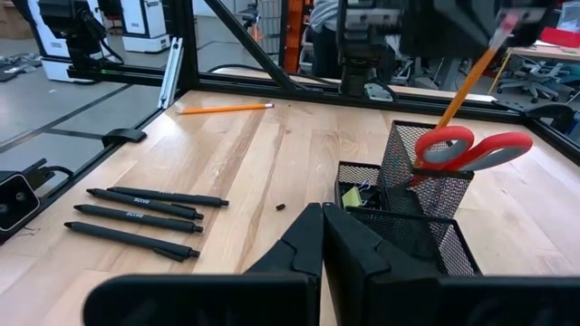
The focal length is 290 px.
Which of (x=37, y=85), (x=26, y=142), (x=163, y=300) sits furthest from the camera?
(x=37, y=85)

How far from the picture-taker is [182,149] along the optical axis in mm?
433

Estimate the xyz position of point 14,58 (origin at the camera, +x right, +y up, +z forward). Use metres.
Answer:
(-3.088, 1.174, 3.227)

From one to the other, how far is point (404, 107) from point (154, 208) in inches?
20.40

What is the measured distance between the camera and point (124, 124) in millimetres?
2316

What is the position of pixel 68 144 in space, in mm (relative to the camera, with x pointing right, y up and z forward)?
(-1555, 134, 2009)

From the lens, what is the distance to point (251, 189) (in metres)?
0.367

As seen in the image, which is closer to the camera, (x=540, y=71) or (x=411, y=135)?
(x=411, y=135)

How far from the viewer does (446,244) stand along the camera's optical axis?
0.913ft

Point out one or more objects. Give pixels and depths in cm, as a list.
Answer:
- red-handled scissors (470, 151): 20.9 cm

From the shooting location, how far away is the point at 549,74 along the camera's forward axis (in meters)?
2.905

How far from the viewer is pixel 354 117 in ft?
1.892

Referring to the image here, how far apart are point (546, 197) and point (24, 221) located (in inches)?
24.64

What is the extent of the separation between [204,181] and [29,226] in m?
0.178

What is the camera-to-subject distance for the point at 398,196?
11.63 inches

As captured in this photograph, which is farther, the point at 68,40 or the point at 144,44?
the point at 144,44

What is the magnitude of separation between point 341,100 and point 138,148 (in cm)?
39.8

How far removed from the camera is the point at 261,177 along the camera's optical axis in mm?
391
